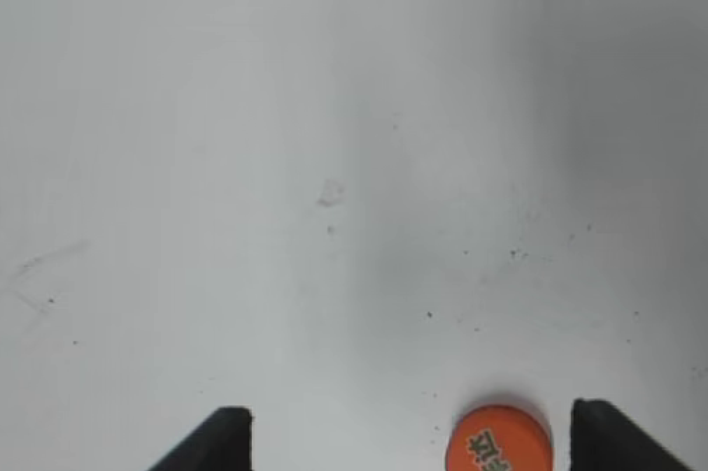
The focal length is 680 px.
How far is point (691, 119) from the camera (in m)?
0.164
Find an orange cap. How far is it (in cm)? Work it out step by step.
Position in the image: (501, 450)
Opposite edges: (447, 462), (551, 462)
Span in the image = 551 - 447 = 104 px
Real span ≈ 2.6 cm
Depth = focal length × real span / span in the image = 680 × 2.6 / 104 = 17.0 cm
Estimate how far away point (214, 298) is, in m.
0.194
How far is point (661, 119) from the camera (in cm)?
16.6
